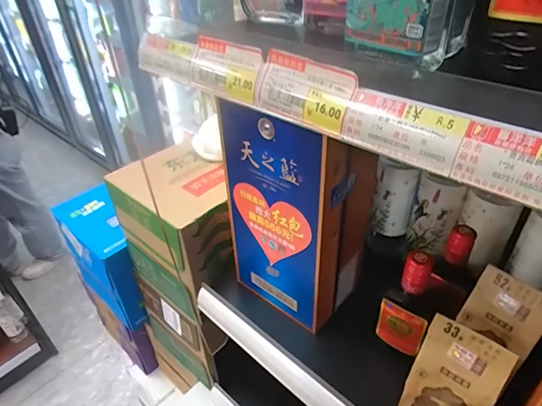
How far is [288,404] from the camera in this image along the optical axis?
0.70 m

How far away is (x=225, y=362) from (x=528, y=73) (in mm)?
647

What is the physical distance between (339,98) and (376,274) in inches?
17.03

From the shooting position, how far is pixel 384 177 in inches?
21.19

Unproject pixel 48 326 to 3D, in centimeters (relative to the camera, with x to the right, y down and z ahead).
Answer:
(-102.9, 57.0, 177.0)

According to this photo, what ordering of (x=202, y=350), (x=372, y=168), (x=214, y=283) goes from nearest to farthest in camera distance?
(x=372, y=168) < (x=214, y=283) < (x=202, y=350)

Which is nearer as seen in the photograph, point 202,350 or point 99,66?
point 202,350

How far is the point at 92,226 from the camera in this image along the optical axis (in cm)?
73.8

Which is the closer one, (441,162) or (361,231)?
(441,162)

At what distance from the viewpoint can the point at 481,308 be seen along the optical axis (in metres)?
0.39

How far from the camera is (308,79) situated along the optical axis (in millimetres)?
242

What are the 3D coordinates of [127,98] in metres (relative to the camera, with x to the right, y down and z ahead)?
(-1.012, -0.735, 2.694)

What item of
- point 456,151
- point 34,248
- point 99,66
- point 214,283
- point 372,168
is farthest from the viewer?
point 99,66

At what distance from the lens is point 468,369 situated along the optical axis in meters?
0.34

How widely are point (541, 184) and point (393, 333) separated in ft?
1.13

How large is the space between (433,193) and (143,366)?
80.7 cm

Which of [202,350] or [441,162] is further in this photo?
[202,350]

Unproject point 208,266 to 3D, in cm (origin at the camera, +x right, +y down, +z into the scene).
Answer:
(-9.1, 9.3, 56.3)

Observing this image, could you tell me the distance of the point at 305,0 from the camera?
366 mm

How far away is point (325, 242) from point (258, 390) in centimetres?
43.3

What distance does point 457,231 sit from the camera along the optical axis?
1.397 feet

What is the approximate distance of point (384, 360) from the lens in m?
0.52

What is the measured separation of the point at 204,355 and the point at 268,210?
36.6cm
